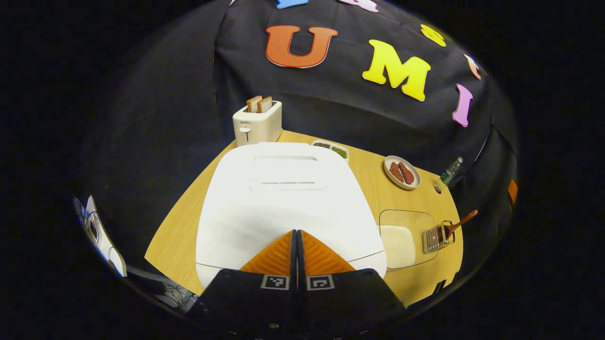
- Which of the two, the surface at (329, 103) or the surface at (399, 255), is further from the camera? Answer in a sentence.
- The surface at (329, 103) is farther.
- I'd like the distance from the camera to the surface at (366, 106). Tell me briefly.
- Around 58.1 centimetres.
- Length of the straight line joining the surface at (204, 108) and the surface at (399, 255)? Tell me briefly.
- Somewhere around 98.8 centimetres.
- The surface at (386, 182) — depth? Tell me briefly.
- Depth: 48.5 centimetres.
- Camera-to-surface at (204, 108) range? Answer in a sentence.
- It's about 56.4 centimetres away.
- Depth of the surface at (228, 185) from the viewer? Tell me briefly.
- 18.8 centimetres.
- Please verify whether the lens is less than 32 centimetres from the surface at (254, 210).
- yes
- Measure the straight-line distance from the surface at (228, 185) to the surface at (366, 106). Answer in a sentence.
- That's roughly 66.1 centimetres.
